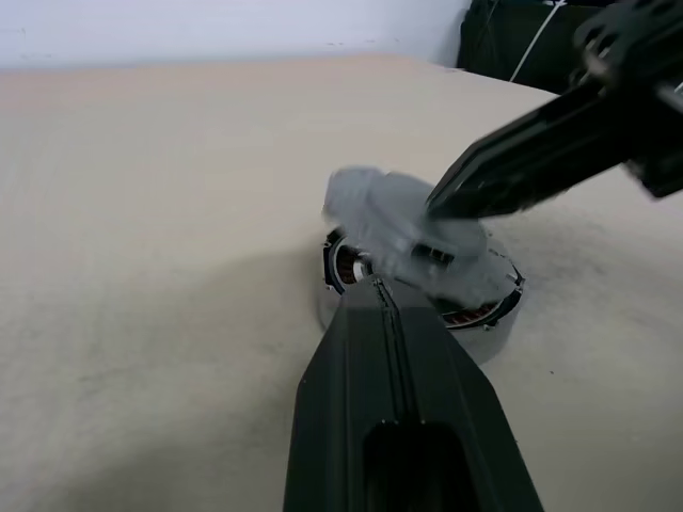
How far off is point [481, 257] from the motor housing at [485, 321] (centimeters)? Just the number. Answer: 2.4
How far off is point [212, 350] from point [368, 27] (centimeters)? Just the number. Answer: 86.1
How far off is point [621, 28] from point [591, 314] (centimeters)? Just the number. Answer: 13.5
